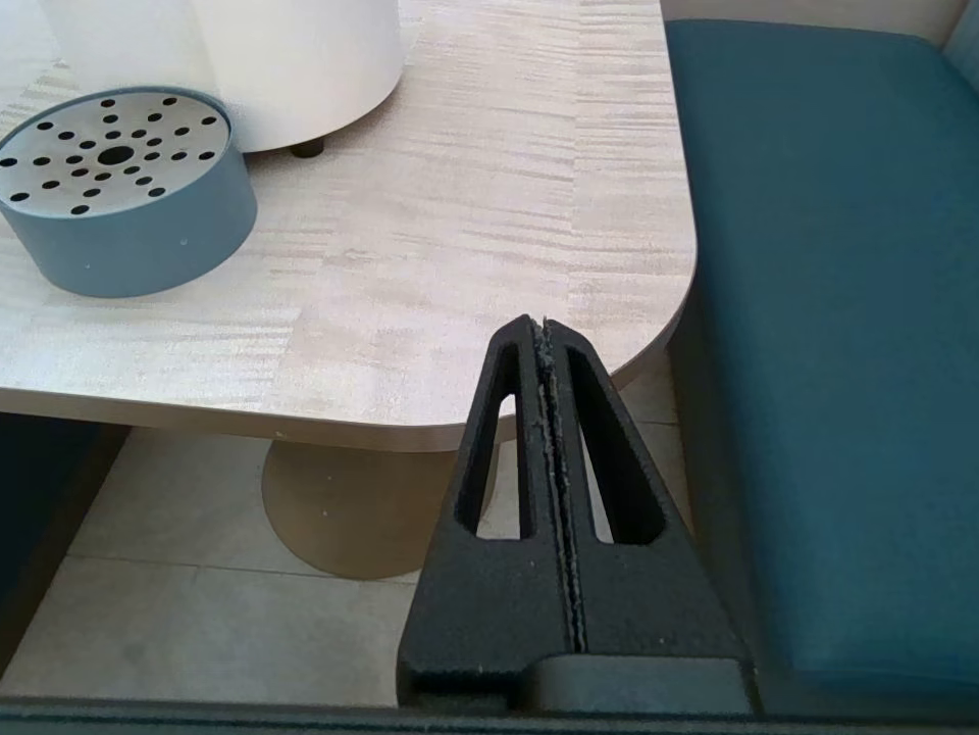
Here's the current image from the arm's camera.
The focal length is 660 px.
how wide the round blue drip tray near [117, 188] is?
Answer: roughly 11.3cm
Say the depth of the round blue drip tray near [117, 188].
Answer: roughly 31.4cm
